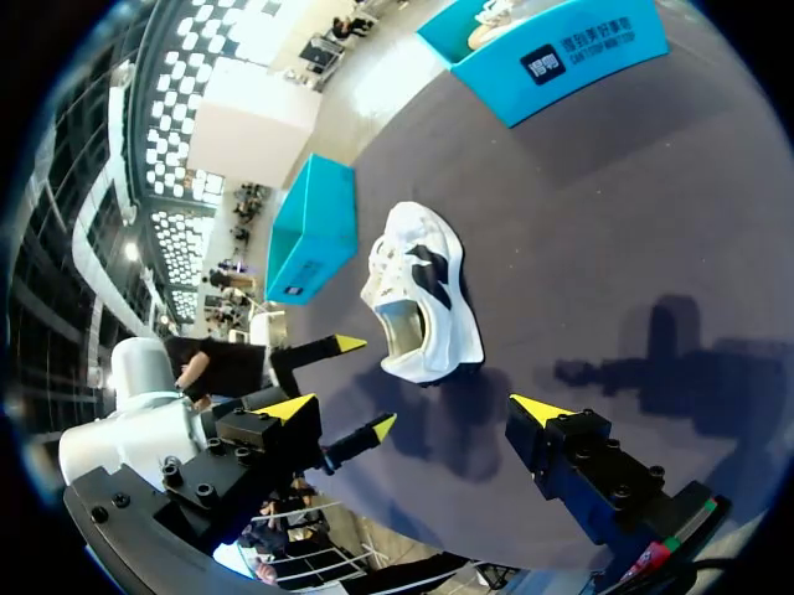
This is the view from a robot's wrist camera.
teleop here, will the shoe @ [412, 290] fit between the pads at 0.29m open? Yes or no? Answer: yes
depth of the shoe @ [412, 290]
In meters, please. Reply in plain English. Answer: It's 0.296m away.
